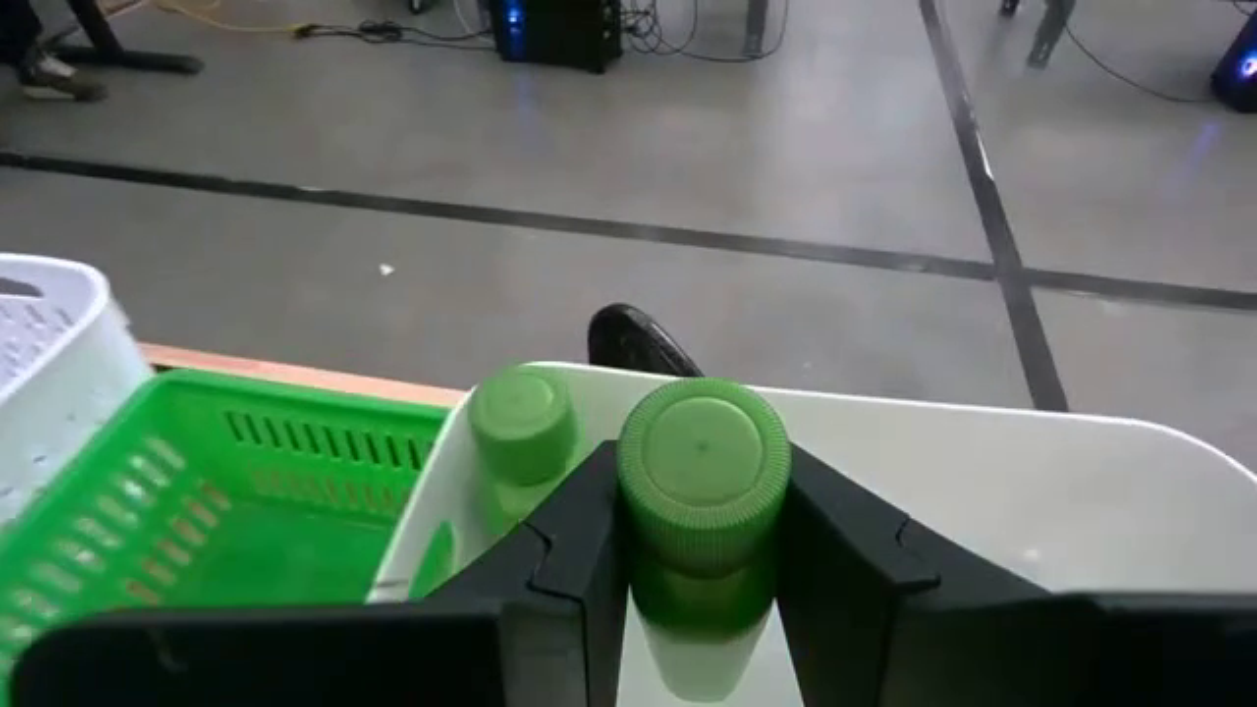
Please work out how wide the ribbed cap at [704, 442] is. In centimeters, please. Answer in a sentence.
It's about 2.1 centimetres across.
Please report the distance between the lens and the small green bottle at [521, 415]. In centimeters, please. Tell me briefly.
Estimated at 13.6 centimetres.
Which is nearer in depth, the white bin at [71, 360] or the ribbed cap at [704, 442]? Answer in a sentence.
The closer one is the ribbed cap.
